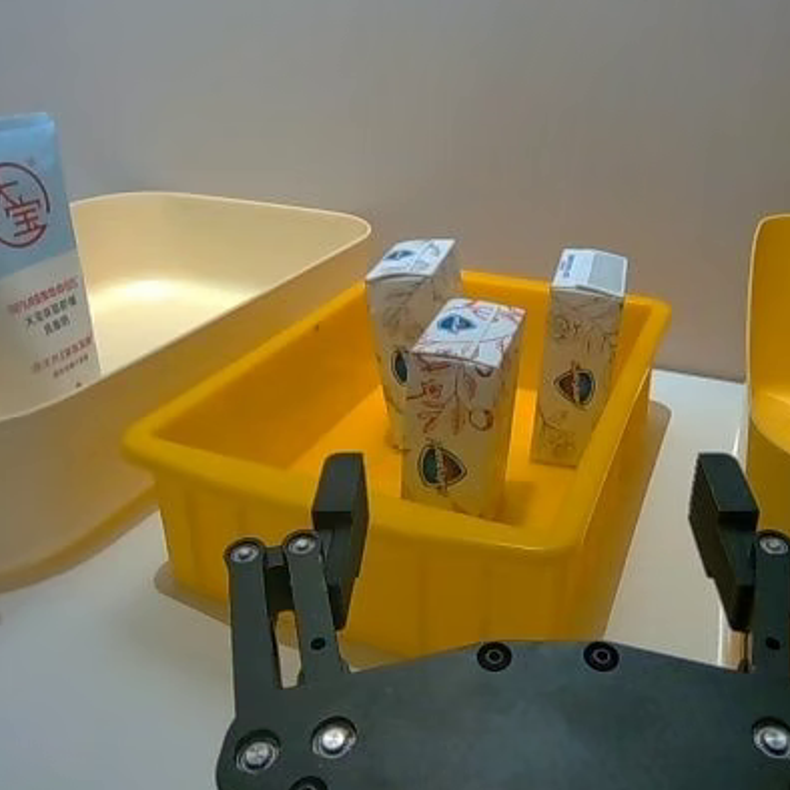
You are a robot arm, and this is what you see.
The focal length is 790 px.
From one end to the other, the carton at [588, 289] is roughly 11.0 centimeters.
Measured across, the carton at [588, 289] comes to 3.3 centimeters.
